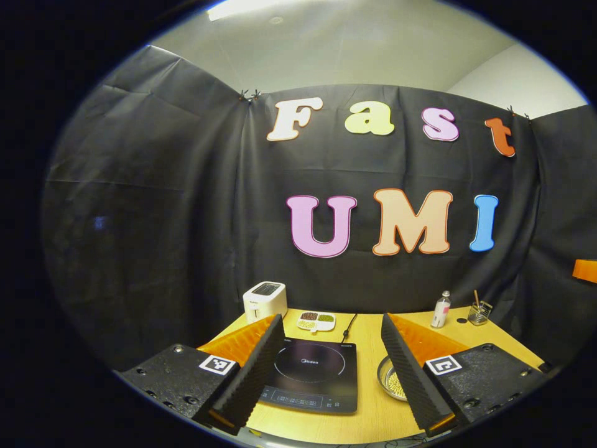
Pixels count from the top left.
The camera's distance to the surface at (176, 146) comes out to 643 millimeters.
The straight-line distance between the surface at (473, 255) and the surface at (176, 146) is 1412 millimeters.
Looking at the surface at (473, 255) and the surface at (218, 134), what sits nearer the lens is the surface at (473, 255).
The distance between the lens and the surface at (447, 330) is 508 millimeters.
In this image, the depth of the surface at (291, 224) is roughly 854 millimeters.
